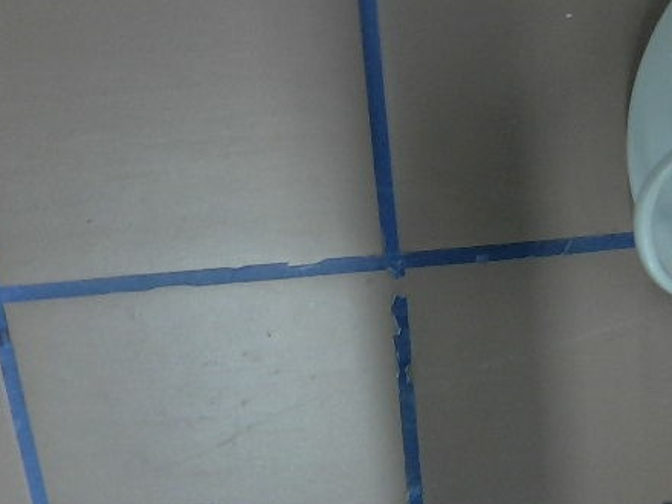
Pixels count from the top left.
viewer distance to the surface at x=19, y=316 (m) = 0.43
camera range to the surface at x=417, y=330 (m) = 0.43
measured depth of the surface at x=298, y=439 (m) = 0.44
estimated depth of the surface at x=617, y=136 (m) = 0.40
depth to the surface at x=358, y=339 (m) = 0.43
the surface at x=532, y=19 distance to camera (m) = 0.39
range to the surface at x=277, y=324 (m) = 0.43
